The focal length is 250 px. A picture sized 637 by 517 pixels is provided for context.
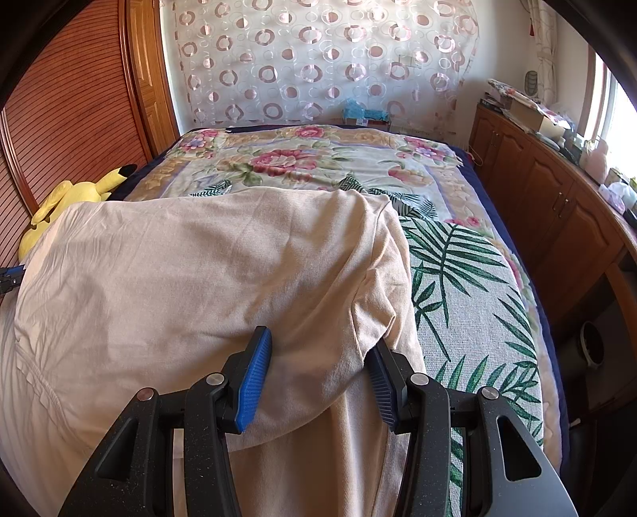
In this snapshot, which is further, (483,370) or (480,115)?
(480,115)

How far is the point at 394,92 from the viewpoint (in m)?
1.449

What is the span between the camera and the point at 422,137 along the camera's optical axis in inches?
65.37

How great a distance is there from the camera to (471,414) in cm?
5.8

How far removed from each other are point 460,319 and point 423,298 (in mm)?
59

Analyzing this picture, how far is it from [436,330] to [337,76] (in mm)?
1917

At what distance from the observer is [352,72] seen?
4.564ft

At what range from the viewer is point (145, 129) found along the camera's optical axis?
868 mm

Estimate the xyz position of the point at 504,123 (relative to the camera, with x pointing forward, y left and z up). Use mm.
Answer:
(1043, -1229, 963)

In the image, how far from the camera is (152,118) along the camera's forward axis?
2.900ft

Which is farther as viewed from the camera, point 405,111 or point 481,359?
point 405,111

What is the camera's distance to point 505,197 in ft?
3.808

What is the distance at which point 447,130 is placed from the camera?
1566 mm

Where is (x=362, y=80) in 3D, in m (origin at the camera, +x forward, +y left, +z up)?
(1.432, -0.342, 1.423)

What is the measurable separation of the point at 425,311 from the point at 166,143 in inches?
58.12

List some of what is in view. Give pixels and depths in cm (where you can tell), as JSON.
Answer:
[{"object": "bed", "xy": [470, 278], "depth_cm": 31.9}, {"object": "slatted wooden door", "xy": [80, 119]}, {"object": "wooden cabinet", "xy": [549, 191]}, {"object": "floral blanket", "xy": [302, 158]}, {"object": "circle-pattern curtain", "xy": [318, 59], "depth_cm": 133.5}]

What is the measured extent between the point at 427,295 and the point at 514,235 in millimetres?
1285

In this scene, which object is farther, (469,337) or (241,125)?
(241,125)
